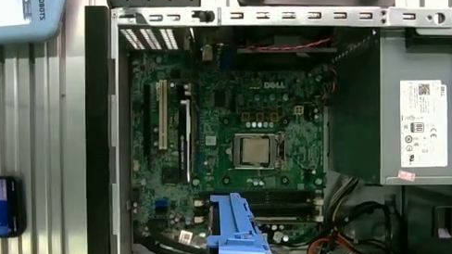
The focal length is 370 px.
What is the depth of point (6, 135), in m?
0.478
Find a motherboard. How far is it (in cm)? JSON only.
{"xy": [218, 129], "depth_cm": 46.3}
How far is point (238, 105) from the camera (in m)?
0.463
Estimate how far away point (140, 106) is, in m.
0.460
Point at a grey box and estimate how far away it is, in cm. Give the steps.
Location: (368, 125)
Edges: (398, 31), (398, 184)
Apparent size = 184 - 31 = 153 px
True size ≈ 13.7 cm
Depth = focal length * true size / apparent size = 370 * 13.7 / 153 = 33.1 cm
